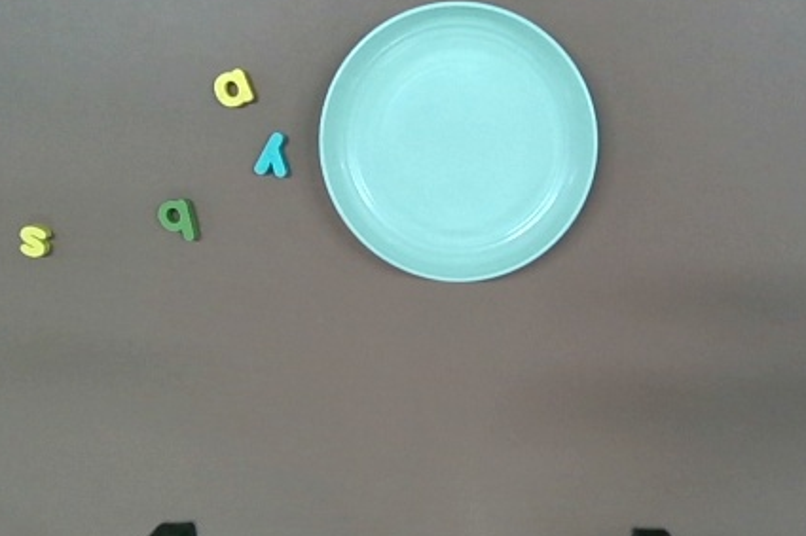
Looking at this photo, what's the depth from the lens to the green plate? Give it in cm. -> 54.5
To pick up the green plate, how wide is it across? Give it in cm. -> 20.0
